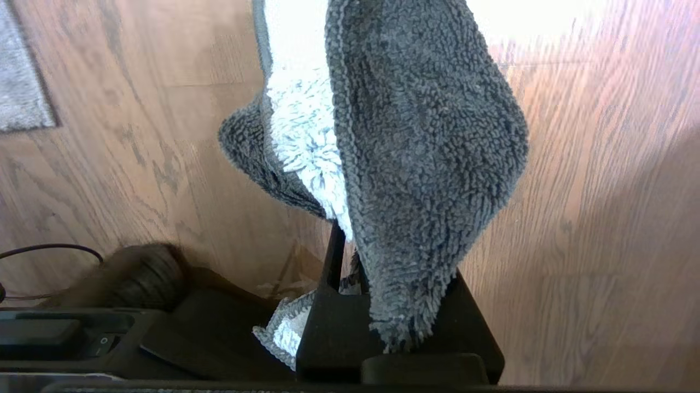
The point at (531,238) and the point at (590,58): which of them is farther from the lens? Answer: The point at (531,238)
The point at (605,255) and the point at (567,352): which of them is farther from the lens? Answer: The point at (567,352)
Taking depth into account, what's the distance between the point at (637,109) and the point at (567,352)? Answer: Approx. 16.2 inches
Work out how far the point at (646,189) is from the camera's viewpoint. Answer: Approx. 18.4 inches
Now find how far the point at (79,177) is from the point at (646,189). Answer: Approx. 30.5 inches
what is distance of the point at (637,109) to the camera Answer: Approx. 16.8 inches
